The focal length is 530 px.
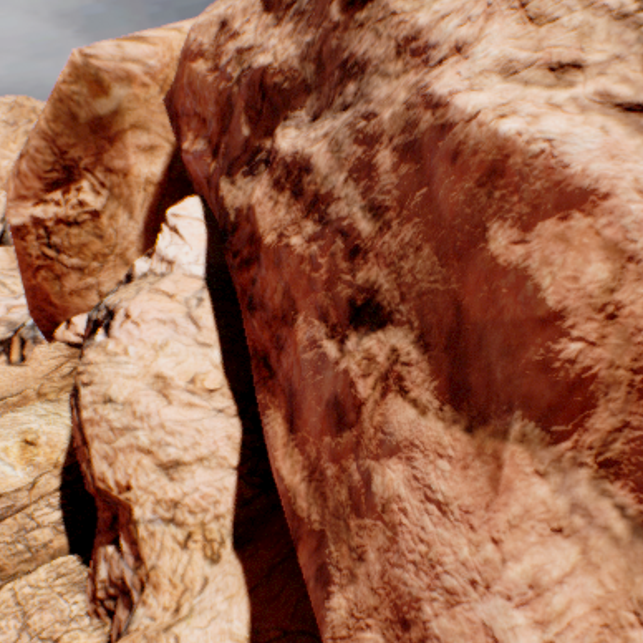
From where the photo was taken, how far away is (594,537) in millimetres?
1353

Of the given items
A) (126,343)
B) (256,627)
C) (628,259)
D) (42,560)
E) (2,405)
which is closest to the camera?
(628,259)

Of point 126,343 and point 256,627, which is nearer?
point 256,627

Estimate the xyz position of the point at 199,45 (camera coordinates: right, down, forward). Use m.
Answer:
(-0.96, -2.27, 4.78)

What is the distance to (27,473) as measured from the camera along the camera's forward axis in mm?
4817

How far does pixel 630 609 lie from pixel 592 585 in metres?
0.11

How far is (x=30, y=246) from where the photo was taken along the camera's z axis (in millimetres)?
6779

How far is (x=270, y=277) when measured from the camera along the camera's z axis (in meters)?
3.18

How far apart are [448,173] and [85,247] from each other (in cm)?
546

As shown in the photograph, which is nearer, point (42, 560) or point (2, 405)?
point (42, 560)

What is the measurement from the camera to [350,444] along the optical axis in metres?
2.25

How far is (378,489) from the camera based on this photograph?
2.00 m

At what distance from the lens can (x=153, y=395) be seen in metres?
3.55

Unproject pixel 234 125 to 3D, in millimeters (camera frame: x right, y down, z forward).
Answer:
(-620, -1479, 4305)

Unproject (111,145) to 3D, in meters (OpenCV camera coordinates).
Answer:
(-2.19, -1.88, 6.29)

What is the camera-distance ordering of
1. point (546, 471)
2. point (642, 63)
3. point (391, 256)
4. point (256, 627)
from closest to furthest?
point (546, 471) < point (642, 63) < point (391, 256) < point (256, 627)

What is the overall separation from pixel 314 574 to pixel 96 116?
5625mm

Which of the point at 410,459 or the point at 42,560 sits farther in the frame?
the point at 42,560

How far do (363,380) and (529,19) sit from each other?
1564mm

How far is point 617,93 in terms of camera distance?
167cm

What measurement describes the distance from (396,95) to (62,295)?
5.33 metres

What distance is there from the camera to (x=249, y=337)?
3.62 m

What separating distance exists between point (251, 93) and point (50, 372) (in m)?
3.86
